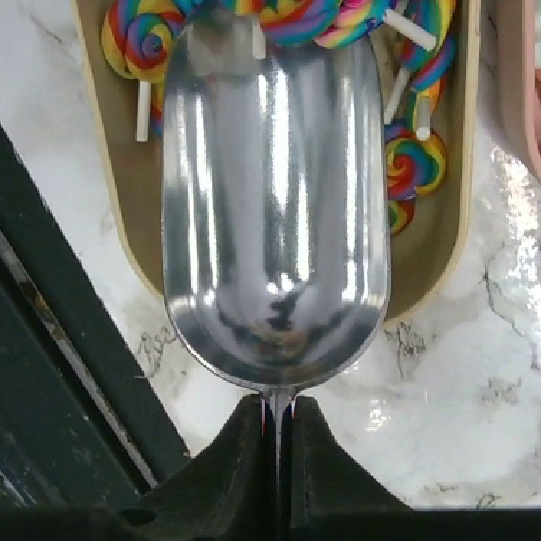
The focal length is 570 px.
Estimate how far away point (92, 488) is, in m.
0.286
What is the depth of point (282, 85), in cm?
12.6
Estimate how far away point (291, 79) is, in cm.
12.6
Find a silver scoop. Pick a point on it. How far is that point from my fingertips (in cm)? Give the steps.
Where the fingertips would meet: at (281, 408), depth ≈ 14.9 cm
Silver scoop: at (274, 202), depth ≈ 12.8 cm
Ahead = object depth - fingertip depth = 12.8 - 14.9 = -2.1 cm
Right of the fingertips ≈ -0.1 cm
Down from the fingertips ≈ -4.9 cm
Straight-line distance = √(ahead² + right² + down²) = √((-2.1)² + (-0.1)² + (-4.9)²) = 5.3 cm
